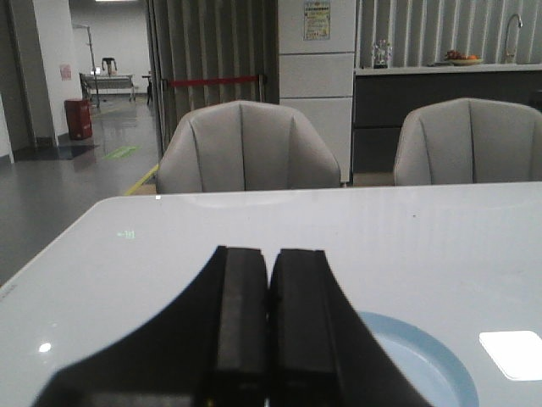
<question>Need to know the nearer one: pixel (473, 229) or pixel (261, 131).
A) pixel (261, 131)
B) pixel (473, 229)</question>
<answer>B</answer>
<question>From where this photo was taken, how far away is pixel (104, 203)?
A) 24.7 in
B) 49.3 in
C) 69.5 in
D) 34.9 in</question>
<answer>D</answer>
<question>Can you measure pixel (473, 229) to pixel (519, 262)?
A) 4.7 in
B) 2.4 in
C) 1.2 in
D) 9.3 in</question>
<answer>A</answer>
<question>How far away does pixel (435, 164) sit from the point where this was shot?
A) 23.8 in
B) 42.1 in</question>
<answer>B</answer>
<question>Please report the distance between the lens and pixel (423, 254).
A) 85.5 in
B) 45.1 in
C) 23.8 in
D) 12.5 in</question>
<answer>C</answer>
